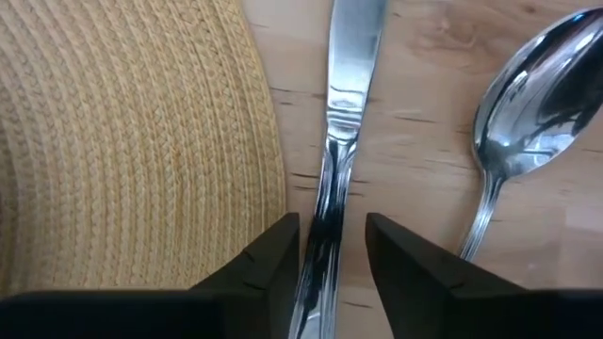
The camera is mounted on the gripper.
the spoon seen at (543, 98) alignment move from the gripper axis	right by 0.071 meters; up by 0.043 meters
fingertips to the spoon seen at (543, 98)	0.083 meters
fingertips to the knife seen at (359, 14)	0.078 meters
